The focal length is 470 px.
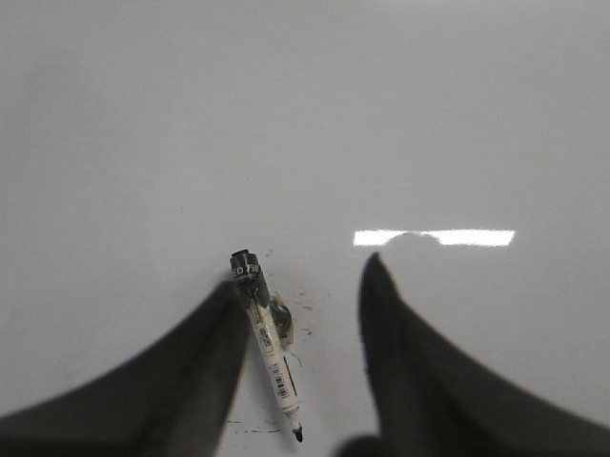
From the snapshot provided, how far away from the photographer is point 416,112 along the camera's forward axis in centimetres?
37.0

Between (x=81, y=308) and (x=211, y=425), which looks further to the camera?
(x=81, y=308)

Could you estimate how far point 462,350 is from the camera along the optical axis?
1.142 feet

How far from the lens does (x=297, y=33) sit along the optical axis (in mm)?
382

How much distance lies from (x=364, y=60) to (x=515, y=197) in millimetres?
159

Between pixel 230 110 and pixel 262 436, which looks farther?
pixel 230 110

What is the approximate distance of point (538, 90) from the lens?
36.8 cm

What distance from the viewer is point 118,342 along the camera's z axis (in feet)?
1.168

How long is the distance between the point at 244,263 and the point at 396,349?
241 millimetres

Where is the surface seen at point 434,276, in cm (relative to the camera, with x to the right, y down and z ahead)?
(9.7, 5.2, 35.4)

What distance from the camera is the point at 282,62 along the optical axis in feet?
1.243

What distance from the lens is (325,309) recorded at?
1.165 feet

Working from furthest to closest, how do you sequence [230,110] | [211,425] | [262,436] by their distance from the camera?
[230,110] > [262,436] > [211,425]

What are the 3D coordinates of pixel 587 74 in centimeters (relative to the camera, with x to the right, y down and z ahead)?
(22.0, -10.4, 36.8)

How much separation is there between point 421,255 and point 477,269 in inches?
1.66

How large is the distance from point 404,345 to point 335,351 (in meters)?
0.272

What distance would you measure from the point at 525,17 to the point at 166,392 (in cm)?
40.6

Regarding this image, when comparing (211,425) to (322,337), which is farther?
(322,337)

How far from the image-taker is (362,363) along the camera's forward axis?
1.149ft

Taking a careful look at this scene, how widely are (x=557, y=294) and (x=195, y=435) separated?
1.102 ft

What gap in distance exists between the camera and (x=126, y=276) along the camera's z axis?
1.184 ft

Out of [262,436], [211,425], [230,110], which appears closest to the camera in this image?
[211,425]

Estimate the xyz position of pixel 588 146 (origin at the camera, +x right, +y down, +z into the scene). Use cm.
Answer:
(21.6, -4.7, 36.1)
